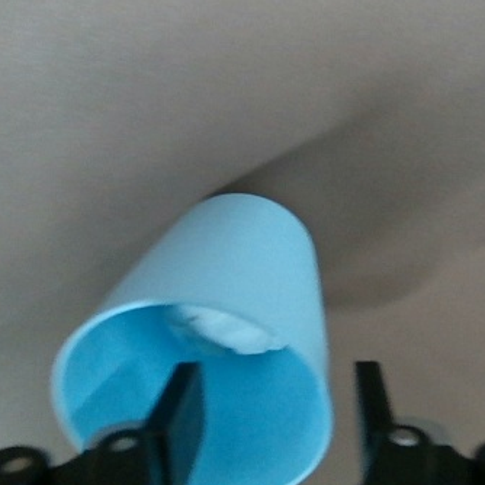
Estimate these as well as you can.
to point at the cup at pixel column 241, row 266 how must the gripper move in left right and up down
Left: 10 millimeters, up: 36 millimeters
